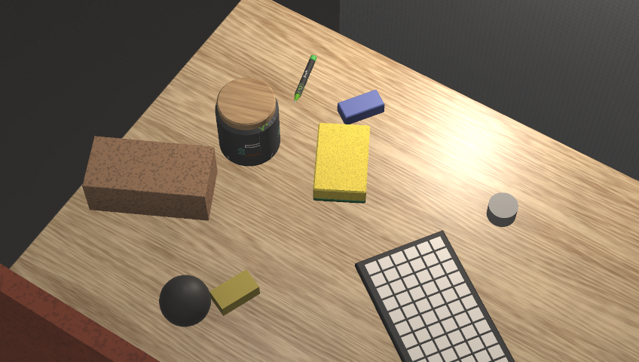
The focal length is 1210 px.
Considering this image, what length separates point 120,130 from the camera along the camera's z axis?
2.825 metres

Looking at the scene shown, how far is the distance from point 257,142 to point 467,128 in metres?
0.311

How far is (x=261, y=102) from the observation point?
5.388ft

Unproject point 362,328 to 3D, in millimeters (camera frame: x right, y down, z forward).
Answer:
(56, 192, 1580)

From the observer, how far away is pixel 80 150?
2797 millimetres

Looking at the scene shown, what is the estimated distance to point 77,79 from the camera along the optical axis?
290.4cm

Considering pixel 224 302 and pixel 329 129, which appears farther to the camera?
pixel 329 129

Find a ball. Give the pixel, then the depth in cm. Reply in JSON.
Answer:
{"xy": [184, 301], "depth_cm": 153.1}

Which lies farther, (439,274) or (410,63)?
(410,63)

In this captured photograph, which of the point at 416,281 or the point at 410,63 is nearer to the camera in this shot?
the point at 416,281

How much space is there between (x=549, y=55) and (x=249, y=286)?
766 millimetres

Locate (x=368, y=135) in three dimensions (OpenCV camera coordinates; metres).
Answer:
(0.068, -0.064, 1.703)

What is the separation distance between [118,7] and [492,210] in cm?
163.0

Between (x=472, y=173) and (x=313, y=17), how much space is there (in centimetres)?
137.5

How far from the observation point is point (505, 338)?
5.158 feet

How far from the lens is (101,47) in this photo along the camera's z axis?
295.5cm

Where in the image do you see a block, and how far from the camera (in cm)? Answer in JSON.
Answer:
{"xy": [234, 292], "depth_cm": 158.5}

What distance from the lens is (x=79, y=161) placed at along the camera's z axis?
2781 mm

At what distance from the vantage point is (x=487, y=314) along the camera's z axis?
1.575 meters
